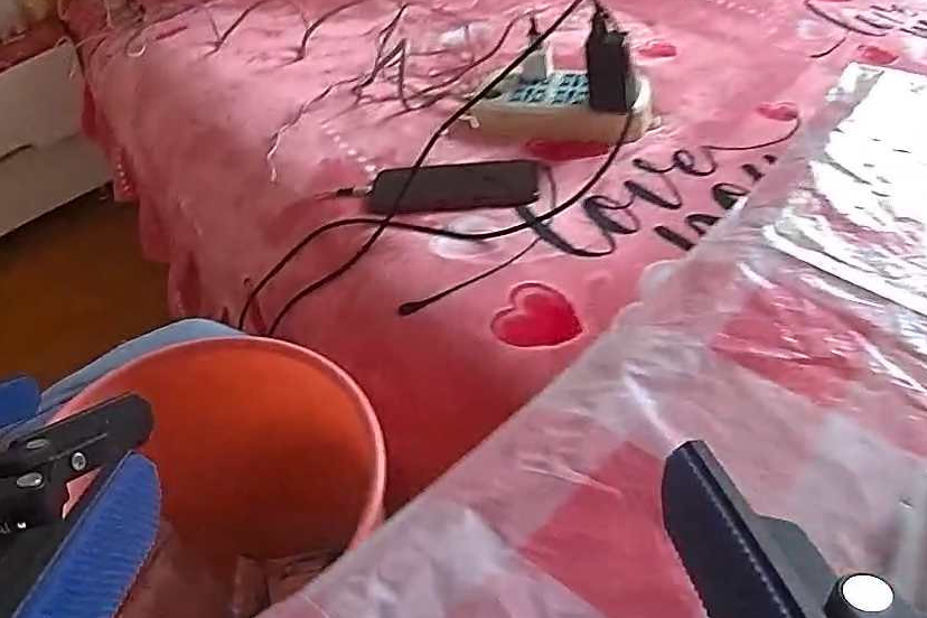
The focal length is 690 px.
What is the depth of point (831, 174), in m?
0.33
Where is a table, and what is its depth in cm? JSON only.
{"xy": [914, 311], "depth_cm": 23.8}
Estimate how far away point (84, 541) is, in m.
0.09
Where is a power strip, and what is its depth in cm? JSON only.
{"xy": [555, 99], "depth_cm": 63.1}
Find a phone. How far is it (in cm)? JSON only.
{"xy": [456, 189], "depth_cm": 55.6}
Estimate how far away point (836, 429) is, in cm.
20.5
